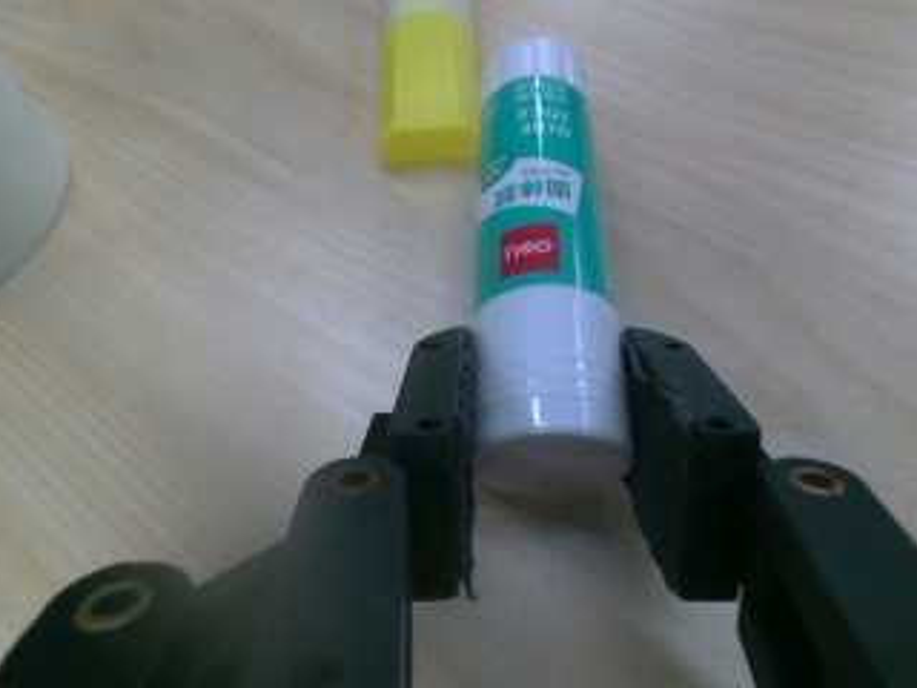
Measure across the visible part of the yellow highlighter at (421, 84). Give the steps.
Physical size ~ 2.3 cm
Opposite edges: (382, 84), (477, 84)
Apparent size = 477 - 382 = 95 px
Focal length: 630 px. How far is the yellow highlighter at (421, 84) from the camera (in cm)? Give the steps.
Depth = focal length * physical size / apparent size = 630 * 2.3 / 95 = 15.3 cm
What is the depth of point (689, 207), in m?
0.144
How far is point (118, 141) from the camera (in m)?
0.165
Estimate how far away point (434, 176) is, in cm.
15.3
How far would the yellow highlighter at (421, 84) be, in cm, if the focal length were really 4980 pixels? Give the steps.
Depth = focal length * physical size / apparent size = 4980 * 2.3 / 95 = 120.6 cm
